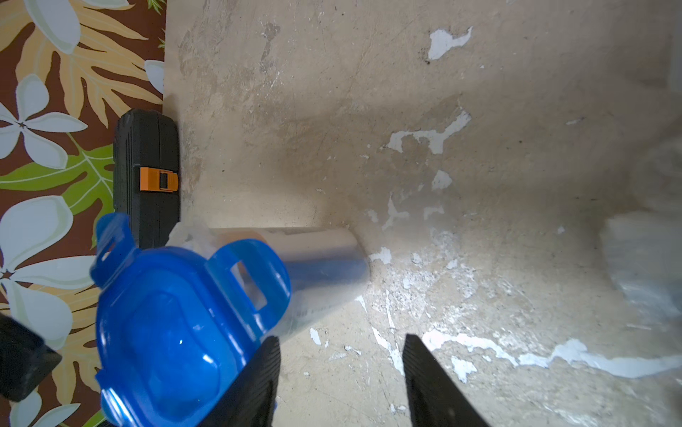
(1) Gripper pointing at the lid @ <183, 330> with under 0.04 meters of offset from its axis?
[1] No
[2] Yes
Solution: [1]
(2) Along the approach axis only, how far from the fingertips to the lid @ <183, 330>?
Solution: 0.006 meters
